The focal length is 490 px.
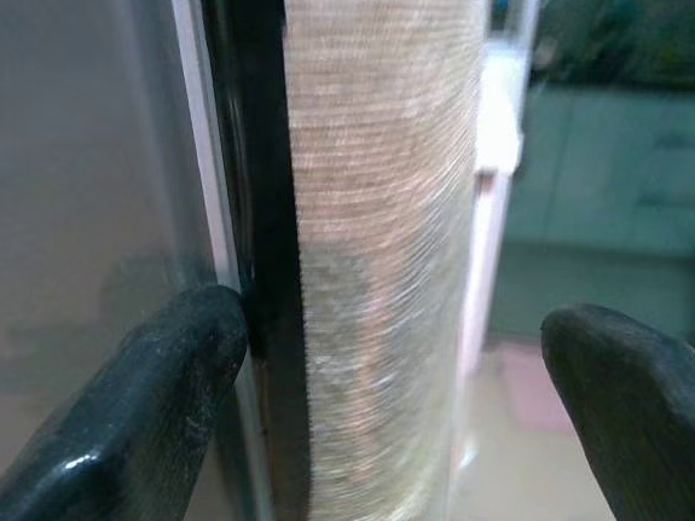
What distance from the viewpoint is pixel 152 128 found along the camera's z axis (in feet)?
0.301

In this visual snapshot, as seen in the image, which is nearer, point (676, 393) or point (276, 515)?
point (676, 393)

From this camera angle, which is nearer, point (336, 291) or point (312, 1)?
point (312, 1)

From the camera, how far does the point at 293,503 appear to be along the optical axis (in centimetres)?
11.9

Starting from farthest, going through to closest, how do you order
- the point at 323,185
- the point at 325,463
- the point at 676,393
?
1. the point at 325,463
2. the point at 323,185
3. the point at 676,393

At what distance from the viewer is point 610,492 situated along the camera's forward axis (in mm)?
79

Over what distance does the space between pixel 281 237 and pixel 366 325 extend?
1.02 inches

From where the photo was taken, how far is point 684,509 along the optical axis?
0.062 meters

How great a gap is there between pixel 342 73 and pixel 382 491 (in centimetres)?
10.0

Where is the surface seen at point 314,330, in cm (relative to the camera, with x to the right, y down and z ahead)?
(-0.7, 1.4, 9.8)

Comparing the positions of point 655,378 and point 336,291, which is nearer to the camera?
point 655,378

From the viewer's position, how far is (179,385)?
68 mm

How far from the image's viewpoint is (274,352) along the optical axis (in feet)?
0.320

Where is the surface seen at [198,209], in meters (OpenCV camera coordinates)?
(-0.029, -0.010, 0.096)

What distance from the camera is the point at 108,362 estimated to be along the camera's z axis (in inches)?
2.91

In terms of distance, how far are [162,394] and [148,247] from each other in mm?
42

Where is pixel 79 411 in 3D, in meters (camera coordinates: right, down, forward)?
(-0.036, 0.020, 0.067)

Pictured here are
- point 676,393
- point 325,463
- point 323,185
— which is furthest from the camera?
point 325,463

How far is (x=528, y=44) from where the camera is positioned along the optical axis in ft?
3.173

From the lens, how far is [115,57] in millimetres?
85

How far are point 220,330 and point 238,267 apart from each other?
1.6cm

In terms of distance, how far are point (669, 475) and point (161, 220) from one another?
96 millimetres

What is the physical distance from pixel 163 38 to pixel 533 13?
104.5cm
